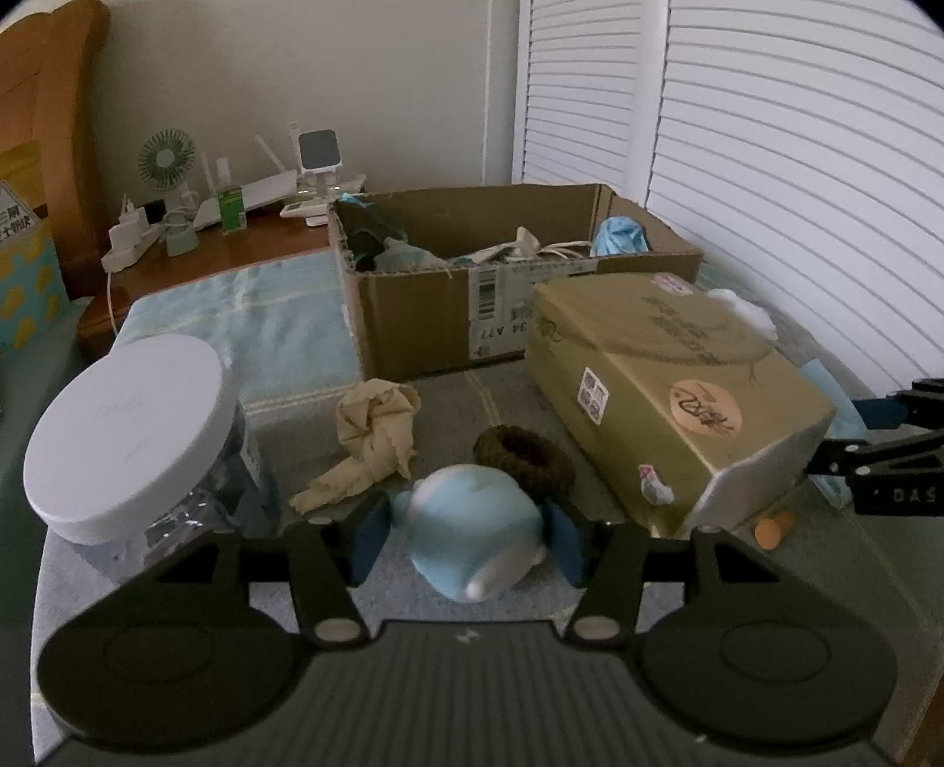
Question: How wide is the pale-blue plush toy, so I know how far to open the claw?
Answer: It measures about 0.040 meters.

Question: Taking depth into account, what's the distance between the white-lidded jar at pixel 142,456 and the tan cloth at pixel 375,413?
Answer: Somewhere around 0.097 meters.

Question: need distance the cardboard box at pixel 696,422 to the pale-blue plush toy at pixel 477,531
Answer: The distance is about 0.082 meters.

